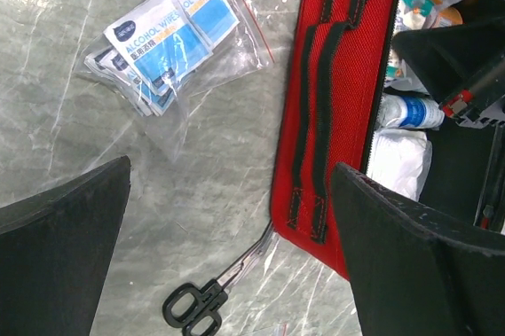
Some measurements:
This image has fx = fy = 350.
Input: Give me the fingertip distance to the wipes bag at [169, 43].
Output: 99 mm
